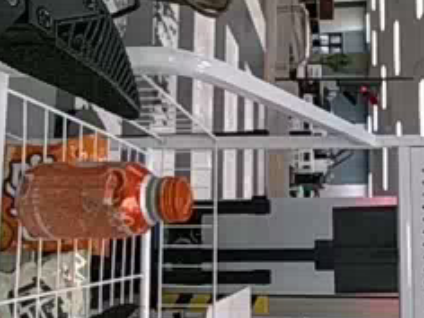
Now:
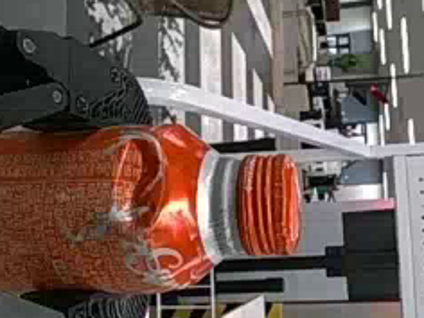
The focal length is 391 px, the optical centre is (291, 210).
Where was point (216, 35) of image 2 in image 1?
[211, 25]
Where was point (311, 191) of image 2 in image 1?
[297, 188]
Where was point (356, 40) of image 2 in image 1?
[348, 40]
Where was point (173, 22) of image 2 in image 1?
[168, 9]
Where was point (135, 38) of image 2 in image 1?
[129, 23]
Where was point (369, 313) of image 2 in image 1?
[354, 308]
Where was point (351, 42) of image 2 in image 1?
[343, 41]
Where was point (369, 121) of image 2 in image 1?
[358, 121]
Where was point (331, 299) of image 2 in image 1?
[316, 293]
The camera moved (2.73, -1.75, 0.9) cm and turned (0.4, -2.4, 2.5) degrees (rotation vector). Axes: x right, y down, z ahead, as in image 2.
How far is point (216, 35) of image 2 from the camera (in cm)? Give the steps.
In image 1: (211, 25)
Lens distortion: small
Corrected for the turn = (211, 25) rotated by (-0.4, 2.4, -2.5) degrees = (220, 33)
Shift in x = 220 - 216 = 4 px, too small to triangulate
Estimated depth: about 363.3 cm
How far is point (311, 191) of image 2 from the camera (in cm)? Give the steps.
In image 1: (297, 188)
Lens distortion: small
Corrected for the turn = (297, 188) rotated by (-0.4, 2.4, -2.5) degrees = (312, 190)
Shift in x = 312 - 311 = 1 px, too small to triangulate
Estimated depth: about 847.4 cm
